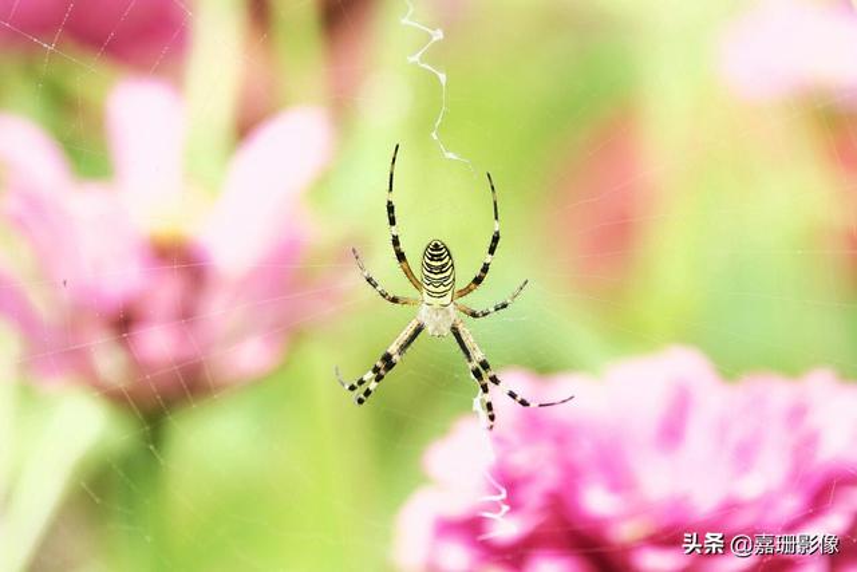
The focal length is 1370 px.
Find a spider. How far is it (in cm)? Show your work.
Location: (439, 311)
Endpoints: (397, 145), (488, 426)
Span in pixels = √((488 − 397)² + (426 − 145)²) = 295 px
Physical span ≈ 5.3 cm
Depth = focal length × physical span ÷ span in pixels = 1370 × 5.3 ÷ 295 = 24.6 cm
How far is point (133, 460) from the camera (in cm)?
23.9
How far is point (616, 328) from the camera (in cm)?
24.4
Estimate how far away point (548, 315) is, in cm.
24.6
